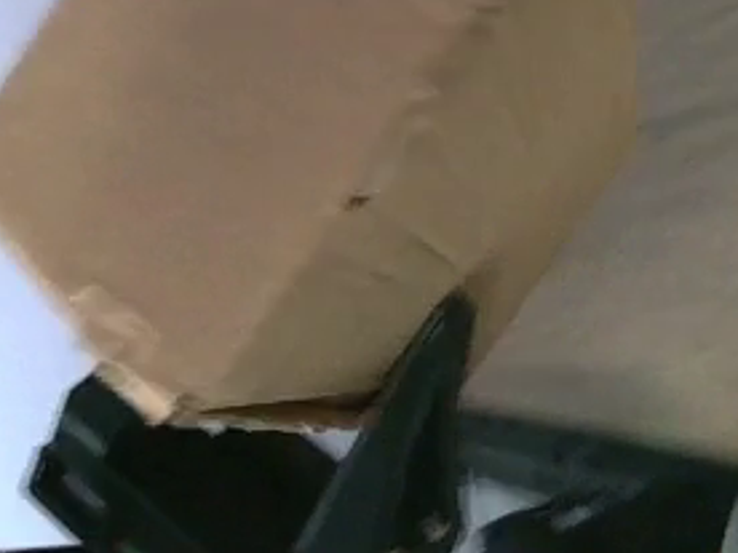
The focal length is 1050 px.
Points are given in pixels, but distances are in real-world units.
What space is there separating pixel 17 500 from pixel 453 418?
611 mm

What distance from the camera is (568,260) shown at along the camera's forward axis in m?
0.66

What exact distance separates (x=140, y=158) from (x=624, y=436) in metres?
0.58

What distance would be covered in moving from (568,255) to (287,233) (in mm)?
542

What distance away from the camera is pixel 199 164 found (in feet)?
0.42

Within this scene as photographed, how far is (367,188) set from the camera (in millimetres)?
129

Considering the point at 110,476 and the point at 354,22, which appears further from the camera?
the point at 110,476

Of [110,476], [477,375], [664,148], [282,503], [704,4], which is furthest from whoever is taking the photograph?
[477,375]

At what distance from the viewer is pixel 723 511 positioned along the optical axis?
587 mm

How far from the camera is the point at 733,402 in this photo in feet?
1.84

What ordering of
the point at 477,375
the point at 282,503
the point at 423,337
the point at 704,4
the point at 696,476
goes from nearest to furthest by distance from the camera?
the point at 423,337 < the point at 282,503 < the point at 704,4 < the point at 696,476 < the point at 477,375

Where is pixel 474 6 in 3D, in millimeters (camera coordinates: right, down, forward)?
(13, -33, 125)

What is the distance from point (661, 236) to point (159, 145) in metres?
0.47

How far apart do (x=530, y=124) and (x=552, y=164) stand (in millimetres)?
40

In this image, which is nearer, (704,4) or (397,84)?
(397,84)

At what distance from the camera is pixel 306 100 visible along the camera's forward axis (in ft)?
0.42

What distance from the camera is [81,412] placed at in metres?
0.26

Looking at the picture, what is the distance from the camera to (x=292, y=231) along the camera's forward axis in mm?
127

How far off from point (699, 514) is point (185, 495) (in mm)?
411

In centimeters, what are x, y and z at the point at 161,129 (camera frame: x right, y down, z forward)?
(-2.6, -1.9, 13.0)

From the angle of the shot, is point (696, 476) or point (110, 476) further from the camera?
point (696, 476)

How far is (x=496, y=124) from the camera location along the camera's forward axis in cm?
15.9

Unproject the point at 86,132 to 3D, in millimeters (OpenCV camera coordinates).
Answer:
(-37, -19, 133)
